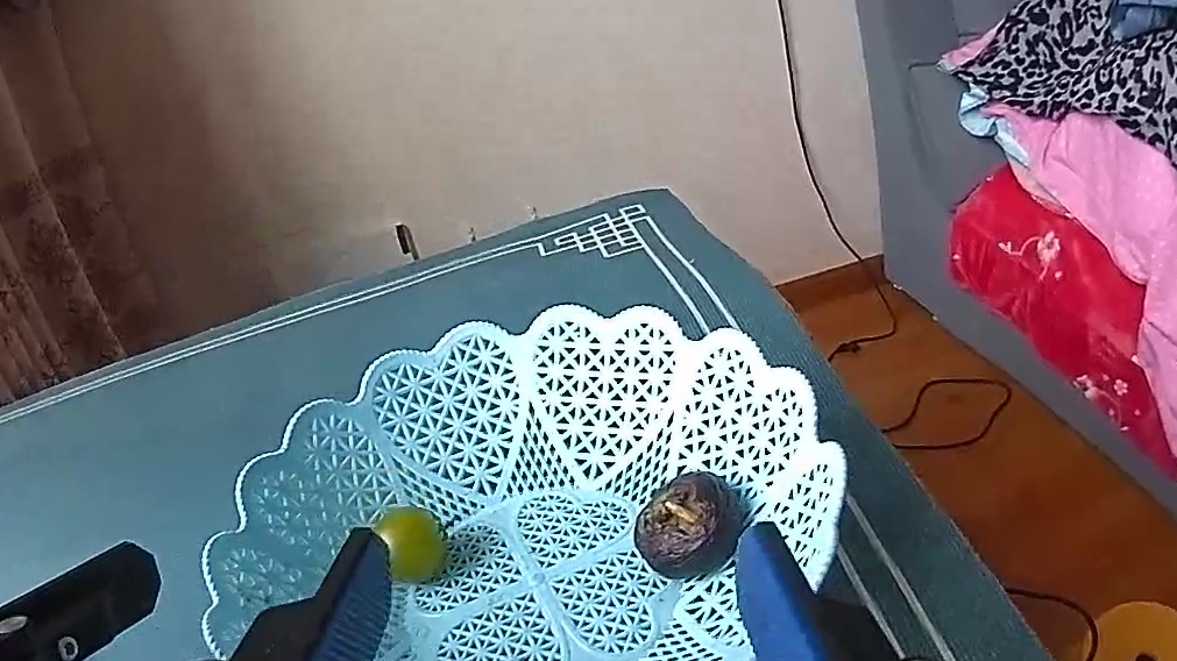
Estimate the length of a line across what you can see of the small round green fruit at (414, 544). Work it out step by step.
Actual size ≈ 3.2 cm
Opposite edges: (397, 505), (430, 581)
Apparent size = √((430 - 397)² + (581 - 505)²) = 83 px
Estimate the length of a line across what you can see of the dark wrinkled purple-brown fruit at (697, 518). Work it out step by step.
Actual size ≈ 3.9 cm
Opposite edges: (655, 572), (726, 483)
Apparent size = √((726 - 655)² + (572 - 483)²) = 114 px
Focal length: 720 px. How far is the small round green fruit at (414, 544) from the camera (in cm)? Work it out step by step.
Depth = focal length · actual size / apparent size = 720 · 3.2 / 83 = 27.8 cm
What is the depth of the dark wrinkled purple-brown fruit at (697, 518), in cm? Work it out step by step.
Depth = focal length · actual size / apparent size = 720 · 3.9 / 114 = 24.6 cm
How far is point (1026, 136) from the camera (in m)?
1.106
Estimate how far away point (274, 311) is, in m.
0.562
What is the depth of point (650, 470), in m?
0.290
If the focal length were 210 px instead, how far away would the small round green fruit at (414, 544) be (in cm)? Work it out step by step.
Depth = focal length · actual size / apparent size = 210 · 3.2 / 83 = 8.1 cm
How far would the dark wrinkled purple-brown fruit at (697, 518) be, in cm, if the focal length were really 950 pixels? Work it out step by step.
Depth = focal length · actual size / apparent size = 950 · 3.9 / 114 = 32.5 cm
